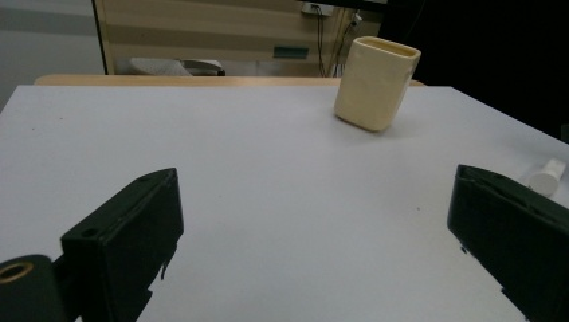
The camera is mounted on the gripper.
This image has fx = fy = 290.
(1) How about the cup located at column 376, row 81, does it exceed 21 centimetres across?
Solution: no
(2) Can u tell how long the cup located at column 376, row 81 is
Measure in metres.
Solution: Estimated 0.132 metres.
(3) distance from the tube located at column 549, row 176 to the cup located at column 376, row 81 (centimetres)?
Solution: roughly 24.1 centimetres
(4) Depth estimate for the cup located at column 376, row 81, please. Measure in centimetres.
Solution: Approximately 37.3 centimetres.
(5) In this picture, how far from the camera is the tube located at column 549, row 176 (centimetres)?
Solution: I'd say 35.4 centimetres.
